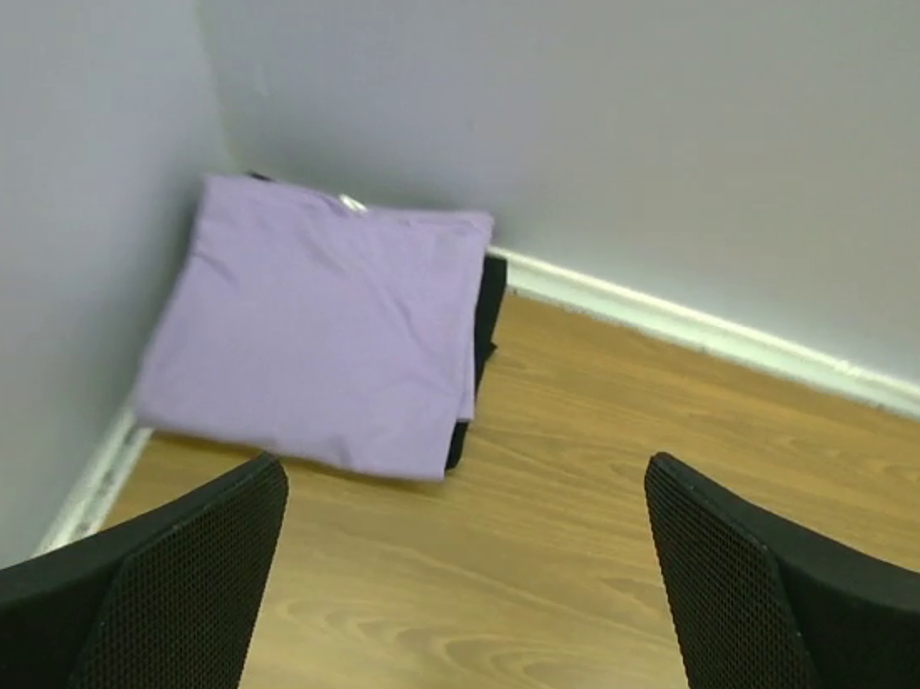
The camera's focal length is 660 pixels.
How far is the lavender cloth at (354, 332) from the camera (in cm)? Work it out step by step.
Actual size ≈ 22.8 cm
Endpoints: (169, 305), (471, 350)
Size in the image = √((471 − 169)² + (350 − 305)²) = 305 px
Distance = focal length × actual size / size in the image = 660 × 22.8 / 305 = 49.3 cm
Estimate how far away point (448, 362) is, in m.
0.50
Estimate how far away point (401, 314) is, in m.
0.51
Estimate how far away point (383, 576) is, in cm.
46.8
